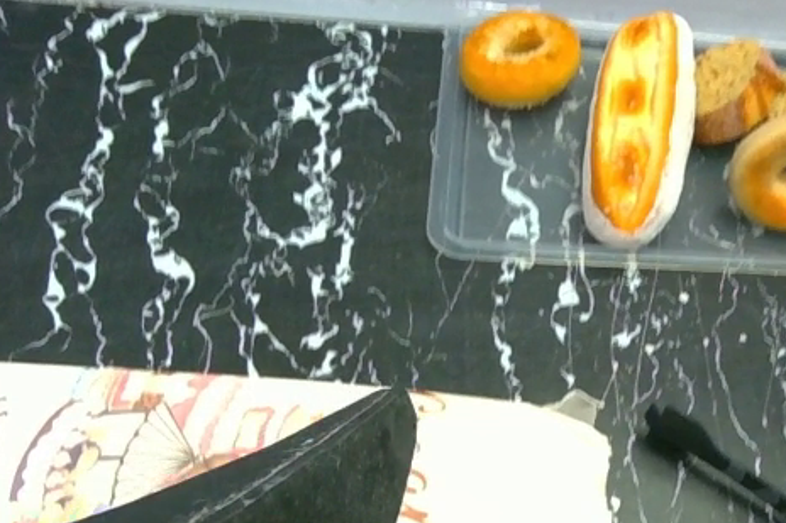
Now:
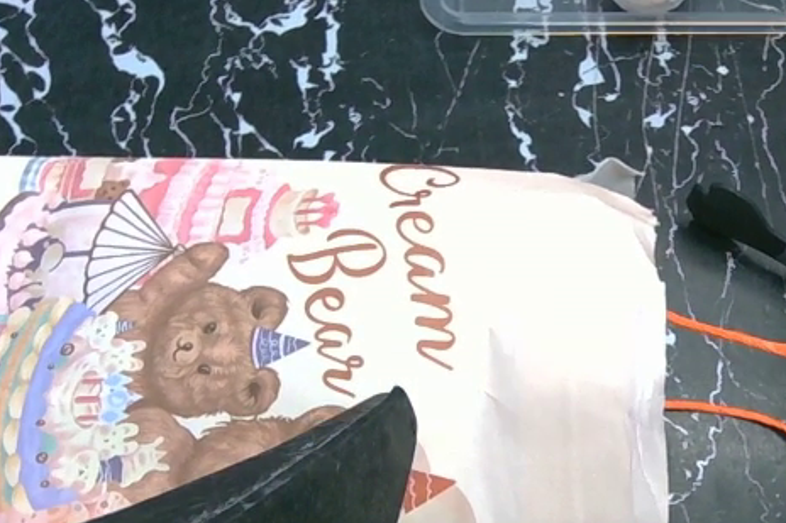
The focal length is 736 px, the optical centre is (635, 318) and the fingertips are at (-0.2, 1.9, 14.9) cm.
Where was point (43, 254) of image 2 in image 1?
[80, 456]
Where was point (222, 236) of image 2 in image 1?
[238, 447]
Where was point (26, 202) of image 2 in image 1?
[72, 408]
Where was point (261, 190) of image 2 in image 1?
[276, 409]
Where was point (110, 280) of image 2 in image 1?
[136, 483]
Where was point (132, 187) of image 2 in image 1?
[166, 399]
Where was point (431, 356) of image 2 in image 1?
out of view
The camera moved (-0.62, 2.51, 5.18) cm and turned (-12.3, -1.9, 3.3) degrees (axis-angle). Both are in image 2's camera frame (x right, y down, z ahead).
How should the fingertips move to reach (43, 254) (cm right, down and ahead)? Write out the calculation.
In image 1: (80, 456)
Lens distortion: small
With the camera's turn undone = (80, 456) rotated by (12.3, 1.9, -3.3) degrees = (132, 325)
Disparity in x = 132 - 43 = 89 px
Pixels from centre = 132 - 635 = -503 px
Depth = (focal length * move right - pixels from centre * move ahead) / disparity = (736 * (-0.62) - (-503) * 5.18) / 89 = (-456.32 - (-2605.54)) / 89 = 2149.22 / 89 = 24.1 cm
Right of the camera: about -19.7 cm
Down from the camera: about -2.1 cm
From the fingertips = (right, down, depth) - fingertips = (-19.7, -2.1, 24.1) - (-0.2, 1.9, 14.9) = (-19.5, -4.0, 9.2) cm
Is that point where the fingertips would close? no
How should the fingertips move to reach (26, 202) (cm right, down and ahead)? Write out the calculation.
In image 1: (72, 408)
Lens distortion: small
With the camera's turn undone = (72, 408) rotated by (12.3, 1.9, -3.3) degrees = (115, 280)
Disparity in x = 115 - 26 = 89 px
Pixels from centre = 115 - 635 = -520 px
Depth = (focal length * move right - pixels from centre * move ahead) / disparity = (736 * (-0.62) - (-520) * 5.18) / 89 = (-456.32 - (-2693.6)) / 89 = 2237.28 / 89 = 25.1 cm
Right of the camera: about -21.2 cm
Down from the camera: about -4.0 cm
From the fingertips = (right, down, depth) - fingertips = (-21.2, -4.0, 25.1) - (-0.2, 1.9, 14.9) = (-21.0, -5.9, 10.2) cm
Is that point where the fingertips would close? no
